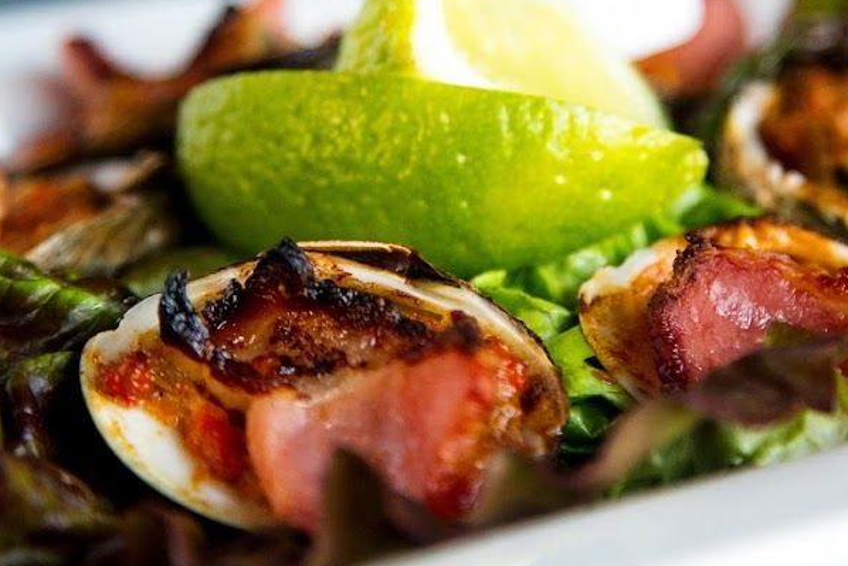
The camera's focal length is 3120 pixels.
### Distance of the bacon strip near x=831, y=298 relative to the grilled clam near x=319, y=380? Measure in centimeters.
Roughly 6.0 cm

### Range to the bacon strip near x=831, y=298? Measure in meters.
Roughly 0.350 m

